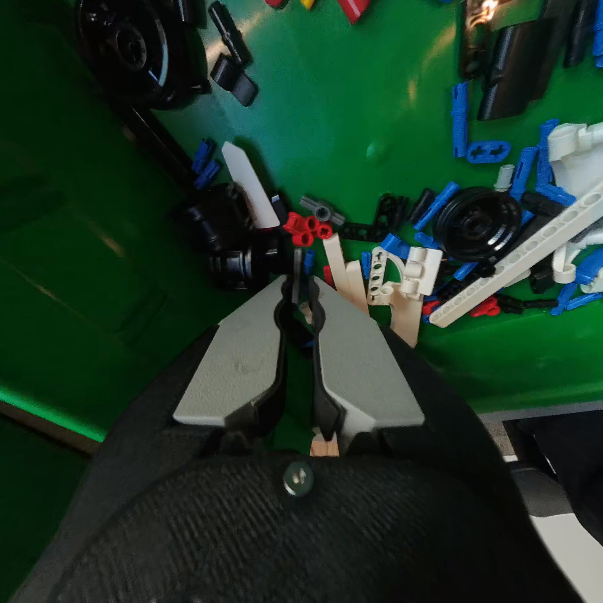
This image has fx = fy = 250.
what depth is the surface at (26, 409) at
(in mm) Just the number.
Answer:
65
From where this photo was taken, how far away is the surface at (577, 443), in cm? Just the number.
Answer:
31.7
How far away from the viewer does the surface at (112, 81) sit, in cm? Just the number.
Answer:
8.7
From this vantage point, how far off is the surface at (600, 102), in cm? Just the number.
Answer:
9.2
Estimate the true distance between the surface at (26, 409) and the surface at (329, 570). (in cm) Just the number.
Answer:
8.0
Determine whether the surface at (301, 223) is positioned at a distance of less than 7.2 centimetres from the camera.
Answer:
No
